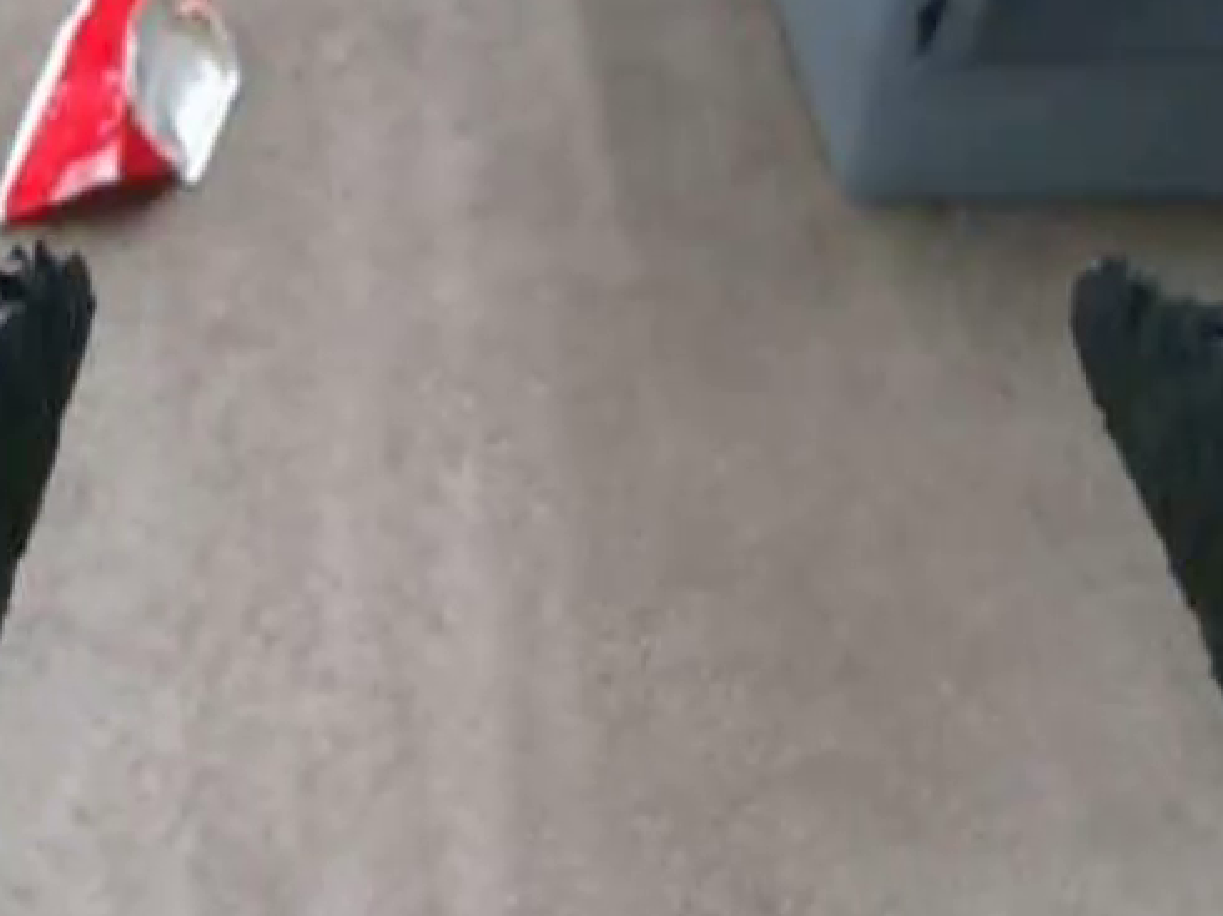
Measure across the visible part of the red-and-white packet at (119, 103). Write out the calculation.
Physical span ~ 9.9 cm
Edge pixels: (41, 71), (216, 143)
Span in pixels = sqrt((216 - 41)**2 + (143 - 71)**2) = 189 px
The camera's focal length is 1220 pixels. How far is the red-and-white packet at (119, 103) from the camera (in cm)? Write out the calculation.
Distance = focal length * physical span / span in pixels = 1220 * 9.9 / 189 = 63.9 cm
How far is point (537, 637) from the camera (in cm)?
49.2
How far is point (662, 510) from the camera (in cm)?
52.9
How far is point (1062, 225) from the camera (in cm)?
63.5
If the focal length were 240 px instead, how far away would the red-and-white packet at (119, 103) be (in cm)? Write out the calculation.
Distance = focal length * physical span / span in pixels = 240 * 9.9 / 189 = 12.6 cm
